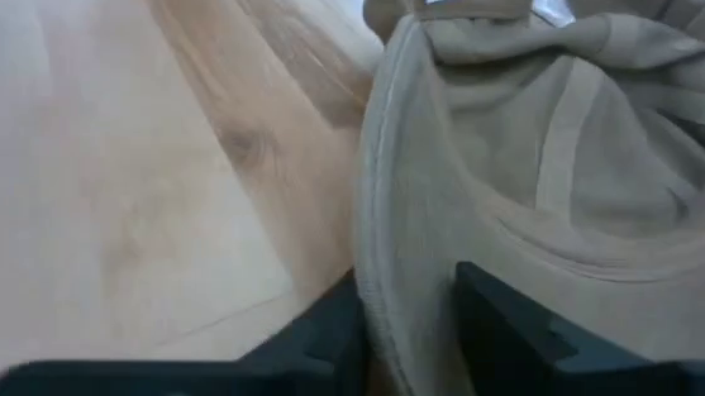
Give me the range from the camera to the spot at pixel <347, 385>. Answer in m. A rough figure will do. Roughly 0.06m.
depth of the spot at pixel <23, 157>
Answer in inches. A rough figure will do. The camera is 5in from the spot at pixel <23, 157>.
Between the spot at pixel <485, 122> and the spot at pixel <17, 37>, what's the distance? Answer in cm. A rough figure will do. Straight line: 19cm.
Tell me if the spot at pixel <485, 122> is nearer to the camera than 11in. yes
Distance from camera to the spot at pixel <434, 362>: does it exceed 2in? yes
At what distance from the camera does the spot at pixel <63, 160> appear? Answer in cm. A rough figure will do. Close to 13cm.
